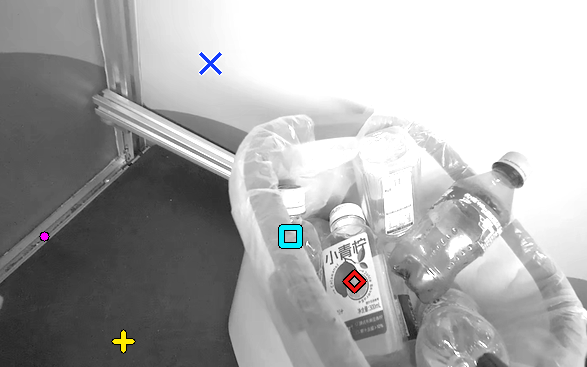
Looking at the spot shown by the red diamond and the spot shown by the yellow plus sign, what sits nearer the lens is the spot shown by the red diamond.
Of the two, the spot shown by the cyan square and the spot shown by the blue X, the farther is the spot shown by the blue X.
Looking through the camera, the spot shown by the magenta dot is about 0.424 m away.
